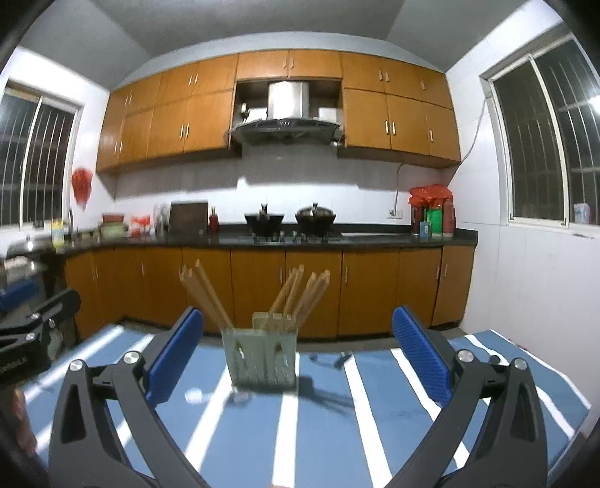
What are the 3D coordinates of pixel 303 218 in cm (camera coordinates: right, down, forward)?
(3.9, -20.1, 175.1)

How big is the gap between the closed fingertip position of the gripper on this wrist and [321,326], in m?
1.615

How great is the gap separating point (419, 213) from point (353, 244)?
91.3 centimetres

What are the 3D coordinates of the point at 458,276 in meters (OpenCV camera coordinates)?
(1.322, 0.266, 1.563)

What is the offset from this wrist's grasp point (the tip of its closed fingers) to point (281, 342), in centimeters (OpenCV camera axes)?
(-3.1, 12.9, 23.8)

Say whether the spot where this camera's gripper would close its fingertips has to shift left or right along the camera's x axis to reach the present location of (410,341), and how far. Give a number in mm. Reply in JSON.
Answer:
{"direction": "right", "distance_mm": 50}

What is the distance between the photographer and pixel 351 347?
5.159 ft

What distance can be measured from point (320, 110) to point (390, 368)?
219.1 cm

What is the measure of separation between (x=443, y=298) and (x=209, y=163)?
244.9 centimetres

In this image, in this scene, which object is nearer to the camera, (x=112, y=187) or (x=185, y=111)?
(x=185, y=111)

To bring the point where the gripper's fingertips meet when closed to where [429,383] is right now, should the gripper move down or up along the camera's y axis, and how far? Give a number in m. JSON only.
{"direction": "down", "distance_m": 0.018}

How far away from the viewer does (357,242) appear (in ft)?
5.209

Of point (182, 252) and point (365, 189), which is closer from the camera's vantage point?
point (182, 252)

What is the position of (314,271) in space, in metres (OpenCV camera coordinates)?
(0.106, 0.180, 1.562)

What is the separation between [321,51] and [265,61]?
50.8cm

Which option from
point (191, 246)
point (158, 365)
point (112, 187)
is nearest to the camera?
point (158, 365)

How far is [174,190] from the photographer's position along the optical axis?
2.065 metres

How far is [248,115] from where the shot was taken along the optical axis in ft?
6.341

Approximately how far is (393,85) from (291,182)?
1332mm

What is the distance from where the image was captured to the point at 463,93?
1349 mm

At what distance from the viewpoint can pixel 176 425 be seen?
0.257m

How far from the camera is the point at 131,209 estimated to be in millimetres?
2081

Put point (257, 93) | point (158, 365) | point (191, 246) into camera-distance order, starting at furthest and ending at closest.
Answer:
point (257, 93) → point (191, 246) → point (158, 365)

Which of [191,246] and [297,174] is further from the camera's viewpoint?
[297,174]

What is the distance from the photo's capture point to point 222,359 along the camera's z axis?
1.577ft

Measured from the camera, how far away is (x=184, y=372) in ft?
1.334

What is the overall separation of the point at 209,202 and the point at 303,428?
82.93 inches
